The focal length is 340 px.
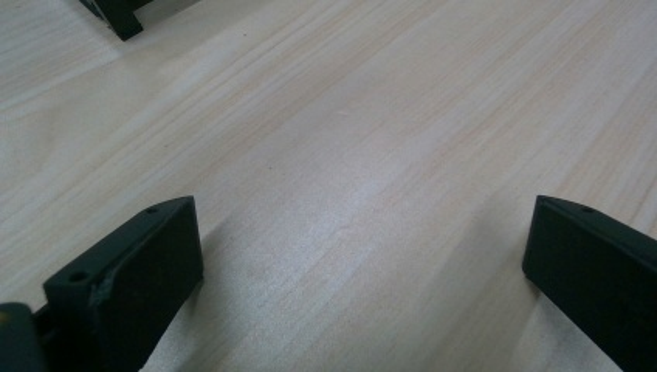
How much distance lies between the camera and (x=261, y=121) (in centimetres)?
14.8

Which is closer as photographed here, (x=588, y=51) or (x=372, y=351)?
(x=372, y=351)

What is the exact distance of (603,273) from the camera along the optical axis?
2.64 inches

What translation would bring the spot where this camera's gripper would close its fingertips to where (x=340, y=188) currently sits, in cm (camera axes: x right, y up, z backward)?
(-0.5, 0.7, -1.9)

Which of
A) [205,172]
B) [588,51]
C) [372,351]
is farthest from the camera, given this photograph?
[588,51]

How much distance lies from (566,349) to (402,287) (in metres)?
0.047

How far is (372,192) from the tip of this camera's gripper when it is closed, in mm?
20

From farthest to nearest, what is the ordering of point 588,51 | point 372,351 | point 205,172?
point 588,51, point 205,172, point 372,351

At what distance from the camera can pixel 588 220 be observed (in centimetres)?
7.1

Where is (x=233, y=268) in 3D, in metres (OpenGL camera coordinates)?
(-0.033, -0.029, -0.117)

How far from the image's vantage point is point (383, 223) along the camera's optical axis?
126 millimetres

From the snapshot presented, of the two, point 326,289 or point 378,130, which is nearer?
point 326,289

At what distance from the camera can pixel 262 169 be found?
0.450ft

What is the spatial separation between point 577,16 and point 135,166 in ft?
0.773

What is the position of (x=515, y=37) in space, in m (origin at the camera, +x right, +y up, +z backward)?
(0.097, 0.077, -0.174)

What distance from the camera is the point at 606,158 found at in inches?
5.39

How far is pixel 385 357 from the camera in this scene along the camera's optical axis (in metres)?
0.103

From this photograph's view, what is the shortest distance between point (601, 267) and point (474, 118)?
0.309 ft

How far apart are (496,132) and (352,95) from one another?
0.214 ft

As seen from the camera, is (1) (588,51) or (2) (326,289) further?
(1) (588,51)

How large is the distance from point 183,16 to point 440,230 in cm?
17.2

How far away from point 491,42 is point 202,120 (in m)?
0.149

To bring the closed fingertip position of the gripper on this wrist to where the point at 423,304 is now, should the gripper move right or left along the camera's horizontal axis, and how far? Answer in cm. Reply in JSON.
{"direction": "right", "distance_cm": 2.2}

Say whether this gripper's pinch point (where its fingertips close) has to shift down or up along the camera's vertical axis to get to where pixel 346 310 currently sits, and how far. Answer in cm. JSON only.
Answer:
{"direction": "down", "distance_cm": 3.4}

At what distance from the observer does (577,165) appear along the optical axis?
136 millimetres

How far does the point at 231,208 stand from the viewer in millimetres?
129

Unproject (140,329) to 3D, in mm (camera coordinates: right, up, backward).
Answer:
(-37, -28, -66)
